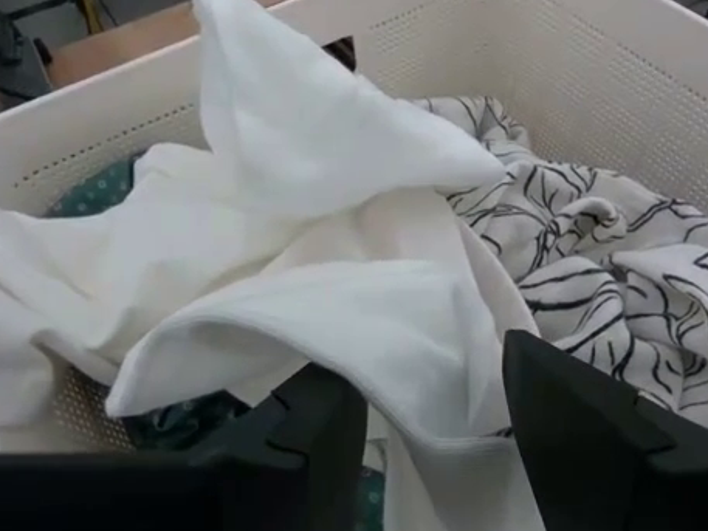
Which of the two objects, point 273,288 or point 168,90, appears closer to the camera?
point 273,288

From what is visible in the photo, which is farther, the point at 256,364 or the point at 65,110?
the point at 65,110

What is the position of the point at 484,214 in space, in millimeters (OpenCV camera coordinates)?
(46, -18, 174)

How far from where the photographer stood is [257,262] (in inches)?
6.16

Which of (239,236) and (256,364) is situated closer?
(256,364)

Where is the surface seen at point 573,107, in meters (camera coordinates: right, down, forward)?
(0.124, -0.089, 0.274)

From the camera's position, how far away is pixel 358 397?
0.088 m

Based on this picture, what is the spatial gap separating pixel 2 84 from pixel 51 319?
48.4 centimetres

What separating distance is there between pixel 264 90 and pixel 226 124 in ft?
0.049

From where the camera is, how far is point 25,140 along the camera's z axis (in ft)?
0.704

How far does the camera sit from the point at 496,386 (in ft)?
0.346

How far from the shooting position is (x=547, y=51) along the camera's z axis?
27.5cm

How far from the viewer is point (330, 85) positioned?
0.438 feet

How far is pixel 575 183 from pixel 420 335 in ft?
0.367

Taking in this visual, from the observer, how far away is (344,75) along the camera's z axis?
0.135m

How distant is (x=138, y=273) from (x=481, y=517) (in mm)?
118

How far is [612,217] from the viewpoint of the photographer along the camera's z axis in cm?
16.5
